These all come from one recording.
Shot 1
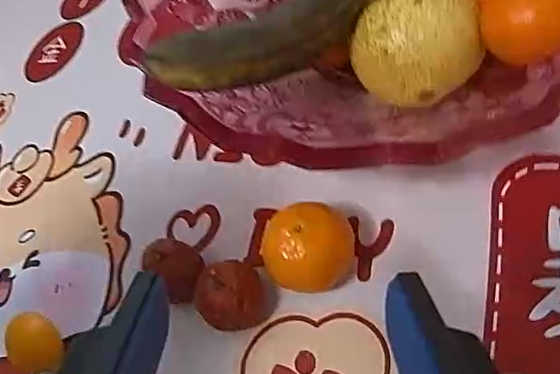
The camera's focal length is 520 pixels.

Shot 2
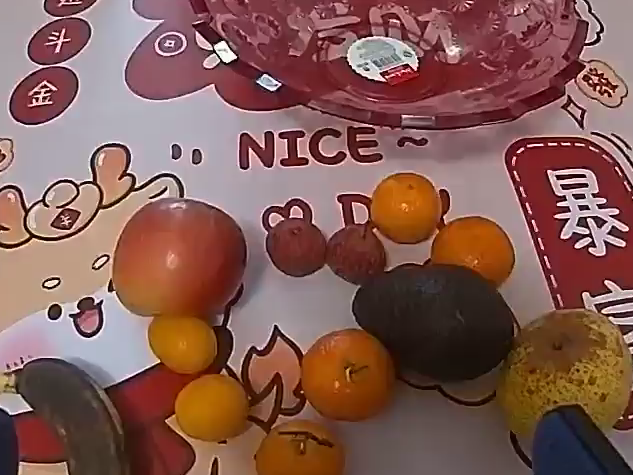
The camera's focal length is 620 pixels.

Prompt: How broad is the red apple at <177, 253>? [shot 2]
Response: 6.5 centimetres

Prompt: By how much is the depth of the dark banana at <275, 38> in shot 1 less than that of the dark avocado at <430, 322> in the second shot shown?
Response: 5.7 centimetres

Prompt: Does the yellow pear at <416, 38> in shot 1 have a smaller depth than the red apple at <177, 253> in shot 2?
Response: yes

